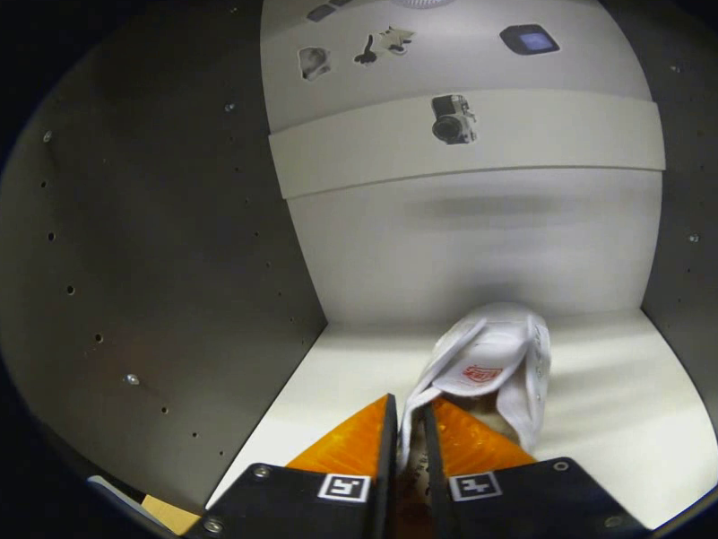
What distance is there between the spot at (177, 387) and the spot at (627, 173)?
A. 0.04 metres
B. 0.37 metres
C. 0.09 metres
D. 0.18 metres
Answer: B
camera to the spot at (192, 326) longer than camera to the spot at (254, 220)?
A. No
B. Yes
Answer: A
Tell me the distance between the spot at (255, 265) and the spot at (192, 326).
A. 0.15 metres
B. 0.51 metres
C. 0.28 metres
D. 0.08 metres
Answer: D
